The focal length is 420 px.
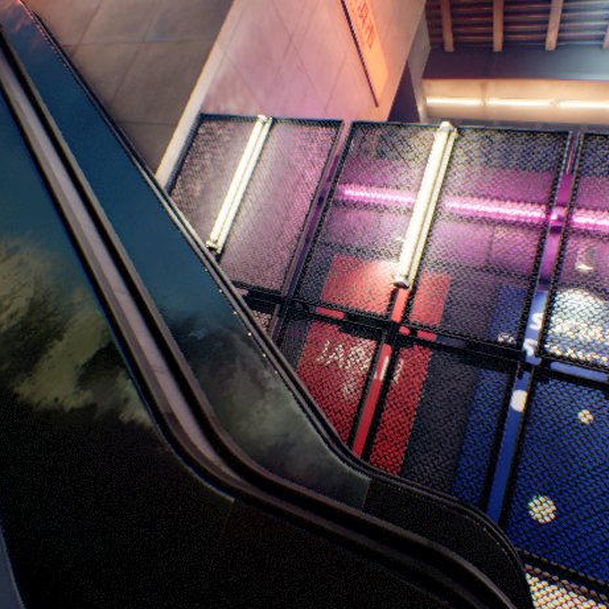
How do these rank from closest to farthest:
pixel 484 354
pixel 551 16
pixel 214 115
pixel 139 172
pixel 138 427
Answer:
pixel 138 427 < pixel 484 354 < pixel 139 172 < pixel 214 115 < pixel 551 16

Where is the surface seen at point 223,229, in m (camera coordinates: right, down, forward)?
(-0.98, -0.94, 5.45)

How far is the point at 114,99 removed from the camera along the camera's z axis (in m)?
6.91

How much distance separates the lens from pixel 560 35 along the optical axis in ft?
44.5

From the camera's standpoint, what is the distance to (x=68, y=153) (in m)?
3.12

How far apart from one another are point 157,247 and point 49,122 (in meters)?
1.69

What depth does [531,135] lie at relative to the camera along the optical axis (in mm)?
4264

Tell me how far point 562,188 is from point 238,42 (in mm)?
6445

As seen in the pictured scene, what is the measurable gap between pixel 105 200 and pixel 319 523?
512cm

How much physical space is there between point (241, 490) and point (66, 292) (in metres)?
1.34

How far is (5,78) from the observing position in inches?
126

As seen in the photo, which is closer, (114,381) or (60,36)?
(114,381)

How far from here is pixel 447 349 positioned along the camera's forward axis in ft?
13.0

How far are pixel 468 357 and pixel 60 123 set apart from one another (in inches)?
248

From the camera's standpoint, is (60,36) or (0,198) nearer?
(0,198)

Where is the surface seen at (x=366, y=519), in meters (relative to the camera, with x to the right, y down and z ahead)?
(0.24, 0.83, 1.60)

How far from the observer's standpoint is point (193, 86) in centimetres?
628

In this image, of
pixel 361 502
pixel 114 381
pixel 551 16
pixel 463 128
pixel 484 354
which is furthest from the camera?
pixel 551 16

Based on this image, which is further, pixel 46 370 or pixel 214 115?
pixel 214 115

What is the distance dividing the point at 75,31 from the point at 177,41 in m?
2.56

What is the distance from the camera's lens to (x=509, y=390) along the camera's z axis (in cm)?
362

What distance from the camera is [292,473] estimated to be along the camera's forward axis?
345cm

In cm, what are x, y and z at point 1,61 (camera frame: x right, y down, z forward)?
(-240, -194, 368)
